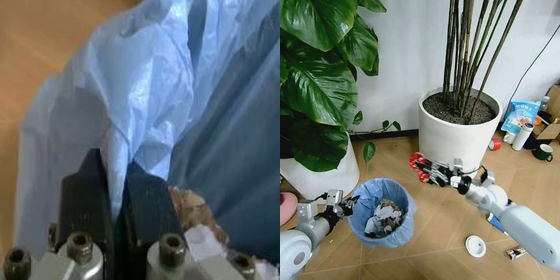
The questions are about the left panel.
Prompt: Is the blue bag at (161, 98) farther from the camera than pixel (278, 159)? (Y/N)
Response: N

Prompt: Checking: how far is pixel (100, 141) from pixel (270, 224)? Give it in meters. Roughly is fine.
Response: 0.20 m

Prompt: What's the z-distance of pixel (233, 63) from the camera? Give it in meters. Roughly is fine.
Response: 0.19 m

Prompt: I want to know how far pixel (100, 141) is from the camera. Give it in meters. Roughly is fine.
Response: 0.12 m

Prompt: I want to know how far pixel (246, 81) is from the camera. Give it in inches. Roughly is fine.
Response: 8 in

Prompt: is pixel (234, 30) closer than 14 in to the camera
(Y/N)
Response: Y

